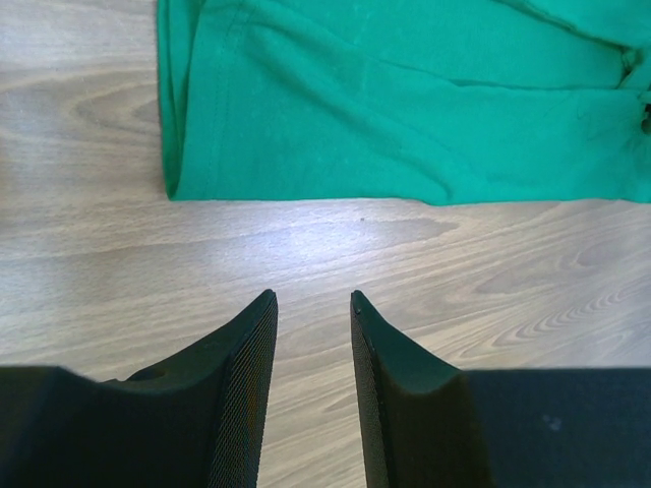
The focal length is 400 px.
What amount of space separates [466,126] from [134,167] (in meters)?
0.217

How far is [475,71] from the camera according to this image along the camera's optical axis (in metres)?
0.274

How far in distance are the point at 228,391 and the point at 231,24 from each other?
0.172m

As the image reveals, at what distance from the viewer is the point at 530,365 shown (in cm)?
45.3

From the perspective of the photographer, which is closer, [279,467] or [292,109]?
[292,109]

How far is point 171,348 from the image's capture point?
22.8cm

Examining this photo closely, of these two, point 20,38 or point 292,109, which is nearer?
point 20,38

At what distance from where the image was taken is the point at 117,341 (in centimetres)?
21.2

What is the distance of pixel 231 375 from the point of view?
85 millimetres

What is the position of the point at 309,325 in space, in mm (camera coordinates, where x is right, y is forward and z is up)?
(-13, 274, -52)

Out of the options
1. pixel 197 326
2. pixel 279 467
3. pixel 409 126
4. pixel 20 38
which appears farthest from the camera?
pixel 279 467

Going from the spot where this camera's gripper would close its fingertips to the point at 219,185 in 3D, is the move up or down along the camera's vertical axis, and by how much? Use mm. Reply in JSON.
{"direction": "up", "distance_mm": 49}

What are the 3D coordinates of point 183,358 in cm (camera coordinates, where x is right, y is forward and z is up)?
(-3.1, 8.5, -2.3)

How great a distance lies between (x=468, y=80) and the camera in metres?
0.273

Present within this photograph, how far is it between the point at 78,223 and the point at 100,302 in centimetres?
4.2

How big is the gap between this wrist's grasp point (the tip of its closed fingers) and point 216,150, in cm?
9.7

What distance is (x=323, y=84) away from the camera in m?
0.218

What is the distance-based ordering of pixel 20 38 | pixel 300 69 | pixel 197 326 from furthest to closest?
1. pixel 197 326
2. pixel 300 69
3. pixel 20 38

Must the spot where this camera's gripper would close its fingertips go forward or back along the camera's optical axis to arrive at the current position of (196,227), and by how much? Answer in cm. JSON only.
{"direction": "forward", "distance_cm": 6.6}

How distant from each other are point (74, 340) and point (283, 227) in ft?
0.409

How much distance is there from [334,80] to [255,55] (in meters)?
0.046

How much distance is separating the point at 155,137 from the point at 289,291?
12.0 cm

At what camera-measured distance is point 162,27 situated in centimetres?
17.9

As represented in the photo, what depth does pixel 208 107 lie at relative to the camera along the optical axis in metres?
0.194

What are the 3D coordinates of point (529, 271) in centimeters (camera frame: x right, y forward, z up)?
(20.0, 39.3, -2.2)

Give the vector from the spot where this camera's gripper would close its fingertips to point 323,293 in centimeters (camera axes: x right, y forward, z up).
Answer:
(0.3, 12.3, -1.4)

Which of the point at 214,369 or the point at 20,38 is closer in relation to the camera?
the point at 214,369
